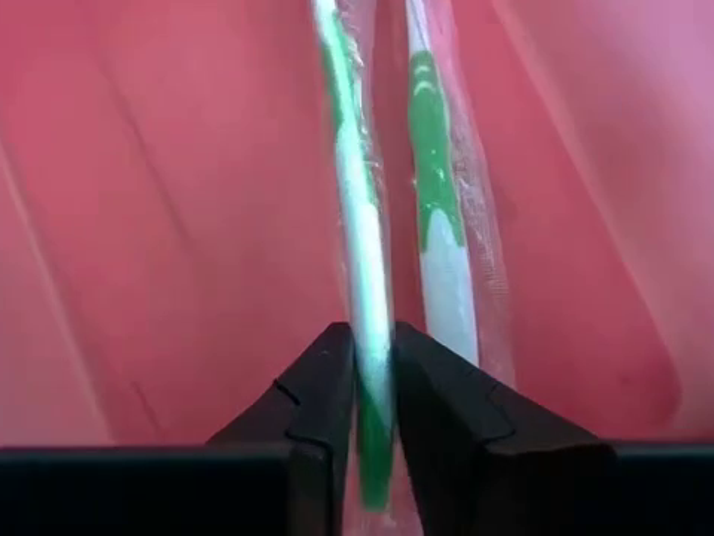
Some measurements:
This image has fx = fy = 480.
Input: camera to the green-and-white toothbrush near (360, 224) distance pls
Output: Close to 11.4 centimeters.
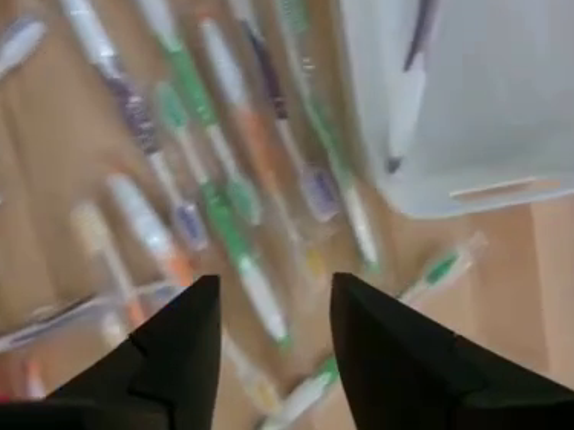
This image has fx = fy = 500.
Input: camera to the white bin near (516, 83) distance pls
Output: Close to 30.6 centimeters.
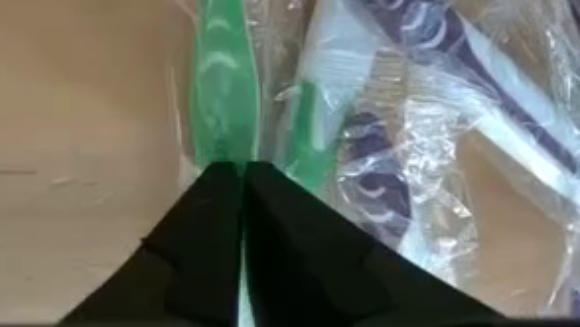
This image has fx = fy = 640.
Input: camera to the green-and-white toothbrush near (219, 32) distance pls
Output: Close to 10.9 centimeters.
